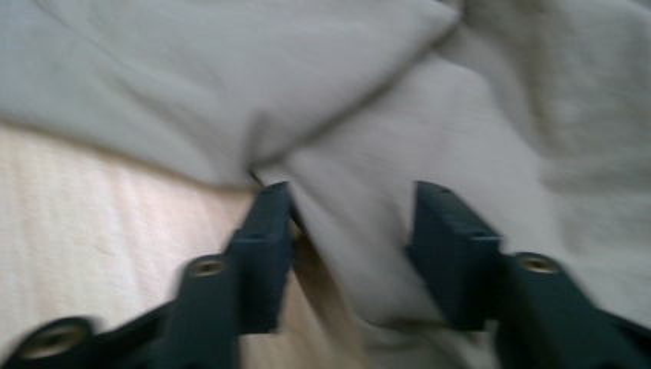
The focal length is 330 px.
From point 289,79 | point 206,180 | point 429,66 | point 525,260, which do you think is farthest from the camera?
point 429,66

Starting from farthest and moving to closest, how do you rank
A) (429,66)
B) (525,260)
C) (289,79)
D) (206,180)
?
(429,66), (289,79), (206,180), (525,260)

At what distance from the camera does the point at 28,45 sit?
0.12 meters

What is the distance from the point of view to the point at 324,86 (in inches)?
4.65

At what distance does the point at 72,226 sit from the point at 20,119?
0.04 m

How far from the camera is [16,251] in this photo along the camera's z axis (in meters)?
0.10

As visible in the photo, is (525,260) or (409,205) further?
(409,205)

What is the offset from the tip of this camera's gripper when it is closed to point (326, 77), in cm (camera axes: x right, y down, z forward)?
(-0.8, -4.5, 0.8)

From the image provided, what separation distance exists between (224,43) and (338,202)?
0.08 metres

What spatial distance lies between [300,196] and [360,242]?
0.072ft

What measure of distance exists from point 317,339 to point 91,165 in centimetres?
8.5

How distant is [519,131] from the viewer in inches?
5.06

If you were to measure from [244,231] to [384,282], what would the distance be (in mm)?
41

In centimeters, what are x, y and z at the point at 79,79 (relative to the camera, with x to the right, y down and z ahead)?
(-8.0, -3.4, 10.8)

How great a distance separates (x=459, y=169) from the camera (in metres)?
0.11

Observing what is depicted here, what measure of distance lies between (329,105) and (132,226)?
7.7 centimetres

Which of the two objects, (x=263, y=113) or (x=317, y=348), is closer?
(x=317, y=348)

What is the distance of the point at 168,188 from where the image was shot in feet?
0.31

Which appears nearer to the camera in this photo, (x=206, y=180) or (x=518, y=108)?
(x=206, y=180)

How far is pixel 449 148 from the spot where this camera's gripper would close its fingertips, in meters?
0.04

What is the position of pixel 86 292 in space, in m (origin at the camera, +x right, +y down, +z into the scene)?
(-0.072, 0.033, 0.100)

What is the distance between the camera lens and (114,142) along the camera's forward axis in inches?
3.88

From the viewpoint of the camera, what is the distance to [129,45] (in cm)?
11.8

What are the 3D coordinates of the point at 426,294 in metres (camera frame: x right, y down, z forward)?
(0.027, 0.029, 0.089)

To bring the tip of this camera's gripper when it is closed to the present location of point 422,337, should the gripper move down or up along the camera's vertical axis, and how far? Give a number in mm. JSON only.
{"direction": "down", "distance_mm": 33}

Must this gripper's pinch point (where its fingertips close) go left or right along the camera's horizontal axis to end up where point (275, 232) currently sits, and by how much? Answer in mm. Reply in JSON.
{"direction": "left", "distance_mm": 19}

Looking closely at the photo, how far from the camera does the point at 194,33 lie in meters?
0.13
